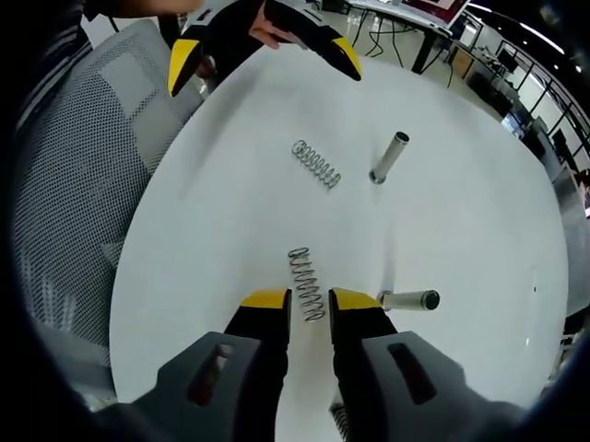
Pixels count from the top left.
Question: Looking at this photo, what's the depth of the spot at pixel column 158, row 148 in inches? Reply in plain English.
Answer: About 7.0 inches from the camera.

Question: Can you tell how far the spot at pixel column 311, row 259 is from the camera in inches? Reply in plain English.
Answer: It's about 5.5 inches away.

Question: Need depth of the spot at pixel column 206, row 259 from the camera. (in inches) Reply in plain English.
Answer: Depth: 5.2 inches.

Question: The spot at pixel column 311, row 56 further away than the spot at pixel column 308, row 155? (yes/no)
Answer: Yes.

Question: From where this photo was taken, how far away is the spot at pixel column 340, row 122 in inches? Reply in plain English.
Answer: About 8.6 inches.

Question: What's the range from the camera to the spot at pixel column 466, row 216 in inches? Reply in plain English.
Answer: Looks like 6.9 inches.

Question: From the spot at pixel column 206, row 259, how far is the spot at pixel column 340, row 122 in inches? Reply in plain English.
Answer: 8.1 inches

